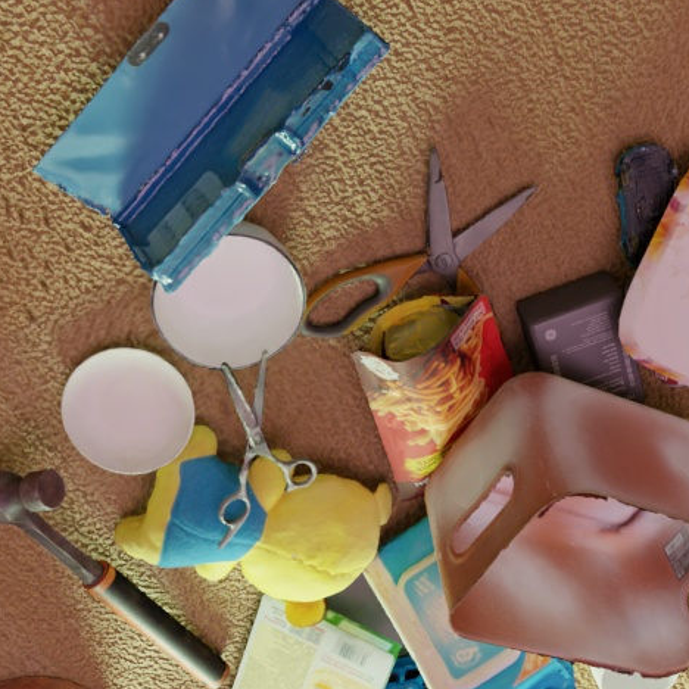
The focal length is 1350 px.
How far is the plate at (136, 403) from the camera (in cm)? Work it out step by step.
Edge pixels: (60, 411), (195, 411)
Physical size ~ 10.8 cm
Size in pixels = 195 - 60 = 135 px
Depth = focal length * physical size / size in pixels = 1350 * 10.8 / 135 = 108.0 cm
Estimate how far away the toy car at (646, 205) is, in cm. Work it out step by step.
Edge pixels: (629, 145), (637, 266)
Physical size ~ 9.9 cm
Size in pixels = sqrt((637 - 629)**2 + (266 - 145)**2) = 121 px
Depth = focal length * physical size / size in pixels = 1350 * 9.9 / 121 = 110.5 cm
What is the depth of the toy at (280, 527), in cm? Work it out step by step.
Edge pixels: (155, 476), (368, 566)
Physical size ~ 19.5 cm
Size in pixels = sqrt((368 - 155)**2 + (566 - 476)**2) = 231 px
Depth = focal length * physical size / size in pixels = 1350 * 19.5 / 231 = 114.0 cm
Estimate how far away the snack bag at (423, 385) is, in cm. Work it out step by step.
Edge pixels: (375, 425), (510, 364)
Physical size ~ 12.5 cm
Size in pixels = sqrt((510 - 375)**2 + (425 - 364)**2) = 148 px
Depth = focal length * physical size / size in pixels = 1350 * 12.5 / 148 = 114.0 cm
